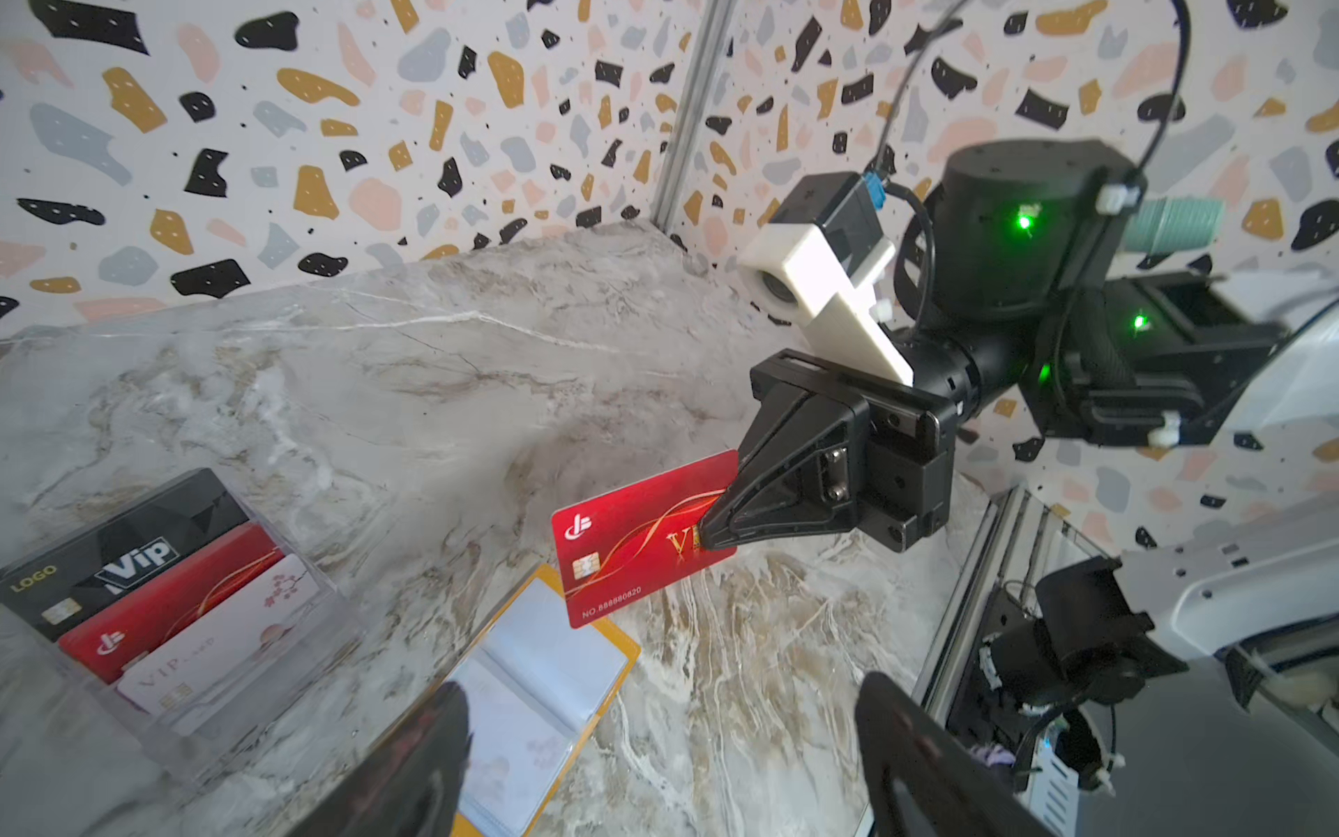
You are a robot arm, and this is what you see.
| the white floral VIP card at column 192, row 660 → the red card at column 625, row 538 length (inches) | 10.2 |
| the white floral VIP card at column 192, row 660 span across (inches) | 1.3 |
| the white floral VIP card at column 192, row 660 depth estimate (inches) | 10.1 |
